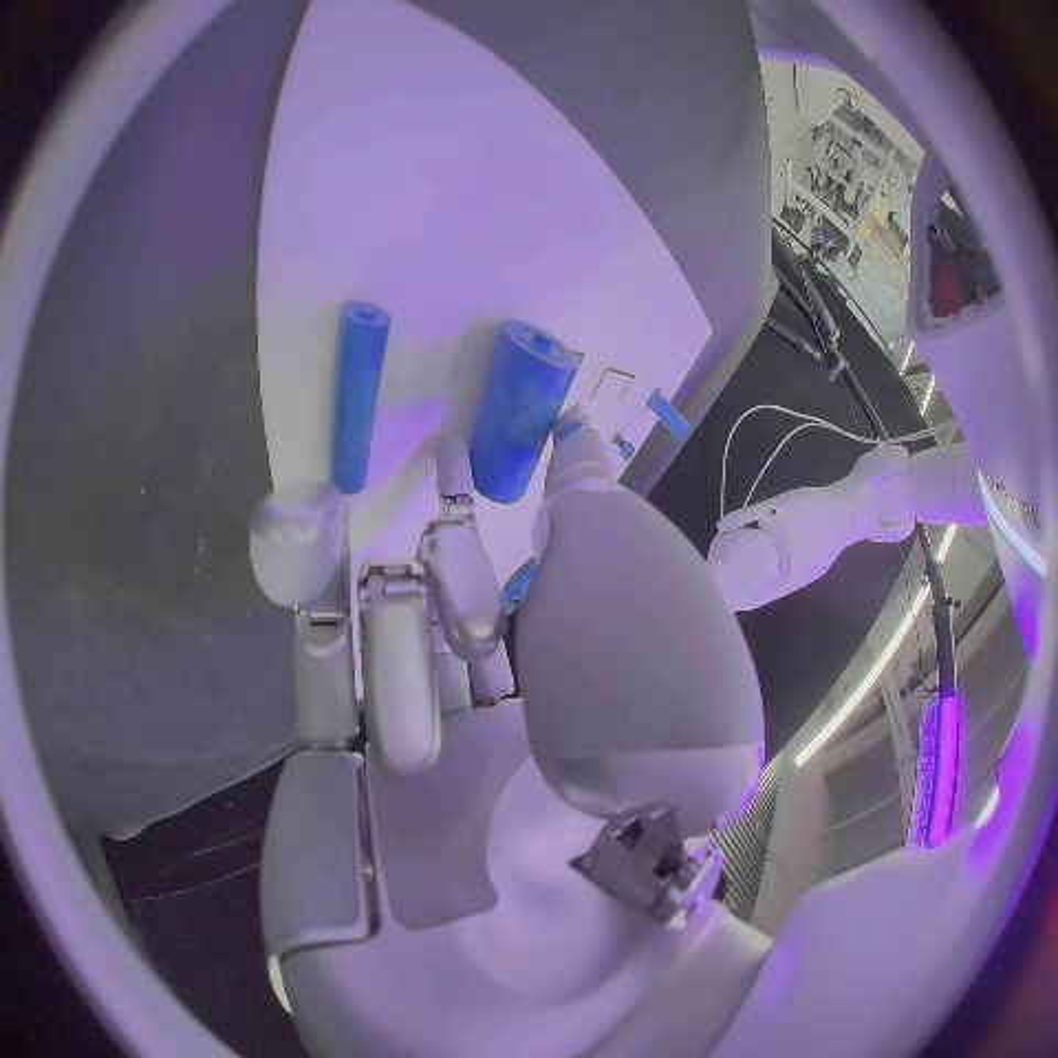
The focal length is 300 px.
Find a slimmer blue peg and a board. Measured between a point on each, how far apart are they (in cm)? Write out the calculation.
Slimmer blue peg: at (358, 391), depth: about 7.3 cm
Board: at (488, 199), depth: about 7.1 cm
Gap in the image plane: about 6.2 cm
Depth gap = 7.3 - 7.1 = 0.2 cm
Total distance = sqrt(gap in the image plane^2 + depth gap^2) = sqrt(6.2^2 + 0.2^2) = 6.2 cm
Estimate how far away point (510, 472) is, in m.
0.126
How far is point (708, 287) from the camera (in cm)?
20.3
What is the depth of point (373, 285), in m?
0.069
